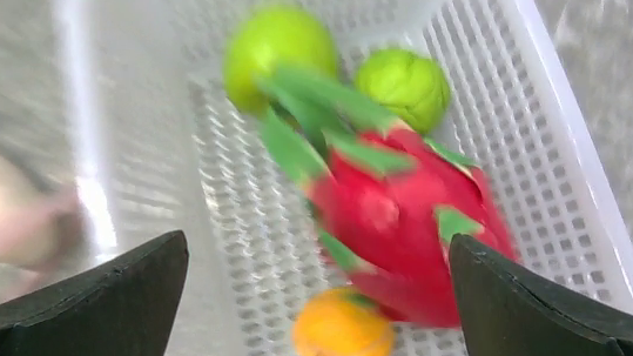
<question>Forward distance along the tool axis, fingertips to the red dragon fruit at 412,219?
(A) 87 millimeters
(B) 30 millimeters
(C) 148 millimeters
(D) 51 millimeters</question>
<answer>(D)</answer>
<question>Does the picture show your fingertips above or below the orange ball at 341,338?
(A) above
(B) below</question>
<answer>(A)</answer>
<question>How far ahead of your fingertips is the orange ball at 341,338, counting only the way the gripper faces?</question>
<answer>25 millimeters</answer>
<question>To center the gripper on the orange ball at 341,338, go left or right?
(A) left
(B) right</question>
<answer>(B)</answer>
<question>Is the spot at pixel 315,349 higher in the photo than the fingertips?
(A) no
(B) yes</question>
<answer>(A)</answer>
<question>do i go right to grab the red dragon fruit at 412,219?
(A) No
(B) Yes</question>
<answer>(B)</answer>
